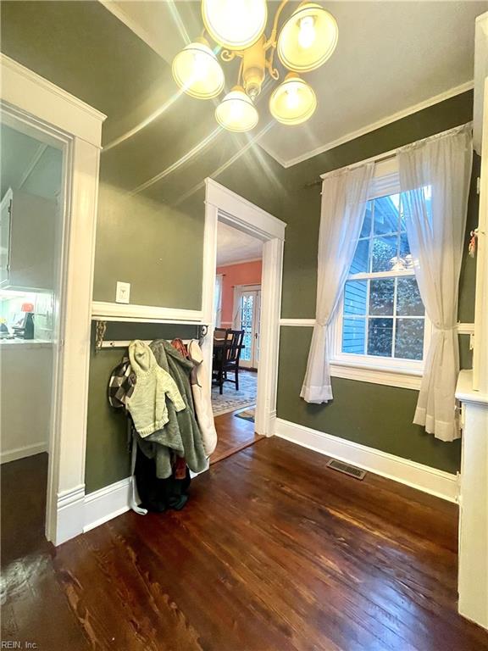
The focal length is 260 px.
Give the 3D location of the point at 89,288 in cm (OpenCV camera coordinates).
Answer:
(-80, -19, 136)

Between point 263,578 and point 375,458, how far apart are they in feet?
4.49

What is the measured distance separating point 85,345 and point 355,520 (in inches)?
72.6

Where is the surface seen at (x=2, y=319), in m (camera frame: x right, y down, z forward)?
(-2.49, -0.06, 2.71)

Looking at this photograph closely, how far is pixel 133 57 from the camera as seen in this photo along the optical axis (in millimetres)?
1515

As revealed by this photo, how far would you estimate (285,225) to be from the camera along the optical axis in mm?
2807

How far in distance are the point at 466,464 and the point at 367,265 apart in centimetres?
168

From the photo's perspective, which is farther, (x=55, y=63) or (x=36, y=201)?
(x=36, y=201)

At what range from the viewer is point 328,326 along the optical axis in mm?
2424

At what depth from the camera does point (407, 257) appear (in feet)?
7.00

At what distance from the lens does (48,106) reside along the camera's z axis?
1.22 meters

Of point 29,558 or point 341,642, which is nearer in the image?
point 341,642

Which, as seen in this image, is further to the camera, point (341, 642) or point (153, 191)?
point (153, 191)

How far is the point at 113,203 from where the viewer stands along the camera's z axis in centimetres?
149

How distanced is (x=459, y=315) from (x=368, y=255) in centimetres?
86

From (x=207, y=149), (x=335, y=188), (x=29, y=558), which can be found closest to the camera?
(x=29, y=558)

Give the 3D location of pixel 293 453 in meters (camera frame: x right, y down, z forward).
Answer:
(0.45, 1.16, 2.38)

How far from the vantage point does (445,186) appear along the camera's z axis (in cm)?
180

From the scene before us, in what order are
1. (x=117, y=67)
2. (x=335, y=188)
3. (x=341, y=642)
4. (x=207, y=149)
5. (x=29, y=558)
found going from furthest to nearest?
(x=335, y=188) → (x=207, y=149) → (x=117, y=67) → (x=29, y=558) → (x=341, y=642)

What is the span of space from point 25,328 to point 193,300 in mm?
1859

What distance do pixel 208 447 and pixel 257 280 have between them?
17.1 feet

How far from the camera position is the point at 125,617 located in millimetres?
996

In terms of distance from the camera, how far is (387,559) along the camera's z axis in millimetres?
1320
